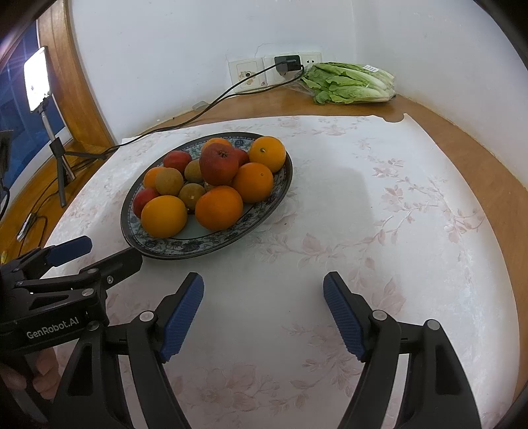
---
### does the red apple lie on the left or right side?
left

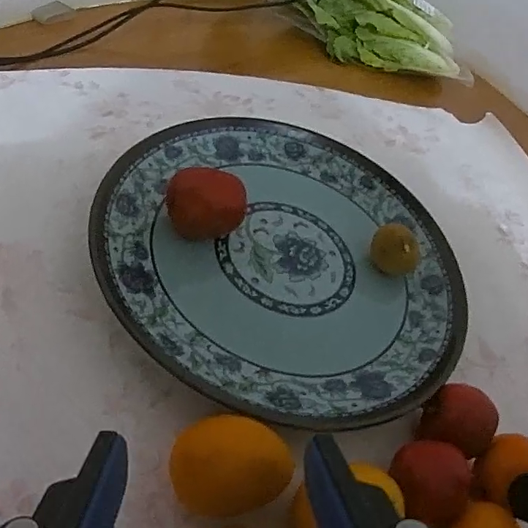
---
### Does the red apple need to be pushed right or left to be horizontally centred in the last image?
left

